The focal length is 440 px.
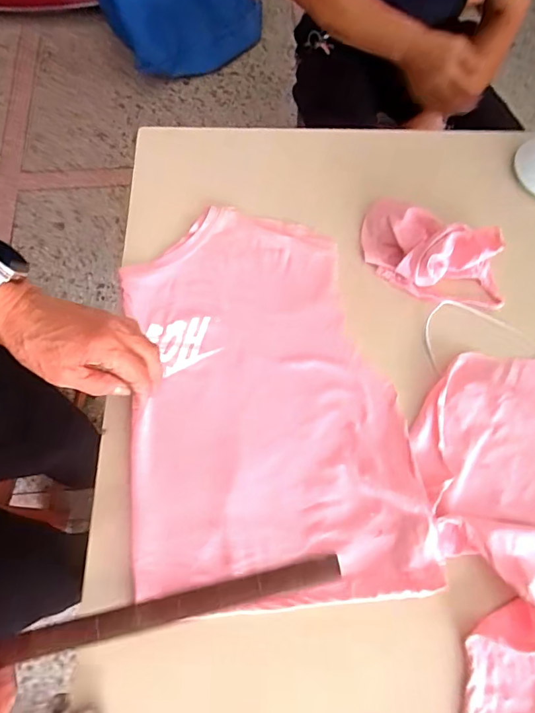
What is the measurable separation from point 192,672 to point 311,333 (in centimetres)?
34.0

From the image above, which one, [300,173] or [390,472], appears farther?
[300,173]

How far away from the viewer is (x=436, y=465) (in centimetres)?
43.1

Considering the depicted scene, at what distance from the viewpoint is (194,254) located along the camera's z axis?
1.661ft

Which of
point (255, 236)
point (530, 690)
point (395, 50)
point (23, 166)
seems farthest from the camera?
point (23, 166)

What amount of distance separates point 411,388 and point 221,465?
208 mm

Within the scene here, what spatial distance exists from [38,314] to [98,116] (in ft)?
4.159

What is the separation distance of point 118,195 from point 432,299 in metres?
1.090

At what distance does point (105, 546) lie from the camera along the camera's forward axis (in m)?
0.411

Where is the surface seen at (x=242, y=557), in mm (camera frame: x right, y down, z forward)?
(-23, 185, 409)

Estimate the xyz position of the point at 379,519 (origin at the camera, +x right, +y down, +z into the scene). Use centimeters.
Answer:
(10.5, 15.2, 41.4)

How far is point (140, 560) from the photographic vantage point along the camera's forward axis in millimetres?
401

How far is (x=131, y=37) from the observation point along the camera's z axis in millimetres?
1346

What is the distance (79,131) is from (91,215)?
309 mm

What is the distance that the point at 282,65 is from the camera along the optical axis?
1.374 m

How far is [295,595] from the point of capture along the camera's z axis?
0.393 meters

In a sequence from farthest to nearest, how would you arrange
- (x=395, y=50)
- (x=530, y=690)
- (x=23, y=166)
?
(x=23, y=166) → (x=395, y=50) → (x=530, y=690)

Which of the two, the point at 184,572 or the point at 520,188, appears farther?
the point at 520,188

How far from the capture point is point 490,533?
1.339 feet

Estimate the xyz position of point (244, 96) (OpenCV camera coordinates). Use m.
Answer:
(-0.072, -0.811, 1.383)

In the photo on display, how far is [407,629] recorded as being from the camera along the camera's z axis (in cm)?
40.5

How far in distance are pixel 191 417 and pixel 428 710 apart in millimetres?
330

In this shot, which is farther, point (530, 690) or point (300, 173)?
point (300, 173)
